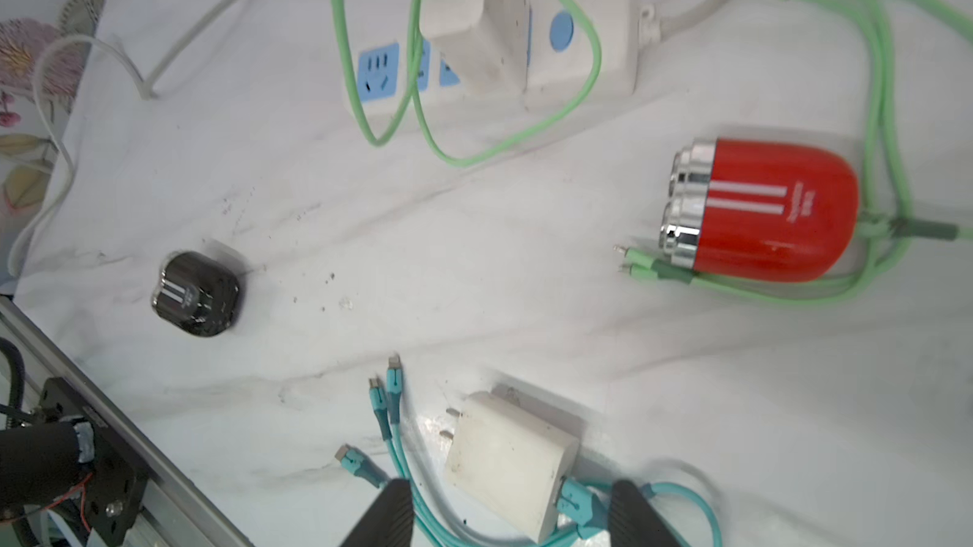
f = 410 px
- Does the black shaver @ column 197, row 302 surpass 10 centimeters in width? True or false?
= false
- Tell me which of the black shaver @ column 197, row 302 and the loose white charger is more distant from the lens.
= black shaver
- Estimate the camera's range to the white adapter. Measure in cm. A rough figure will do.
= 17
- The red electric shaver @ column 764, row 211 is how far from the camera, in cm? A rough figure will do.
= 17
